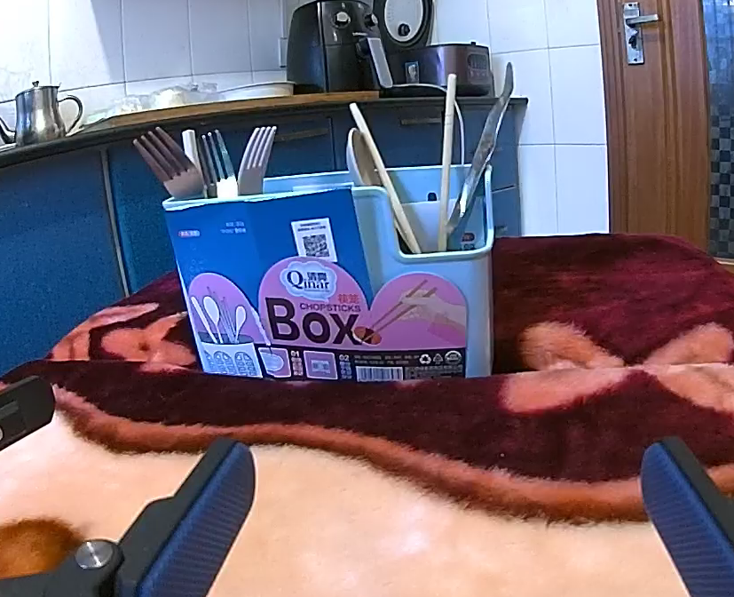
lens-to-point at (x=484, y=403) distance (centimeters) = 25.8
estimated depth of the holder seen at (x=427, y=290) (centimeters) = 27.9
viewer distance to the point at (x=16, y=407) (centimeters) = 16.6
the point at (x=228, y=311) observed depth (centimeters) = 31.2
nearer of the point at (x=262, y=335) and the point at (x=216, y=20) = point at (x=262, y=335)
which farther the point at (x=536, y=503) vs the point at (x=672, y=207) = point at (x=672, y=207)
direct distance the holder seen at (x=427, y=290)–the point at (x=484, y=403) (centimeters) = 6.4
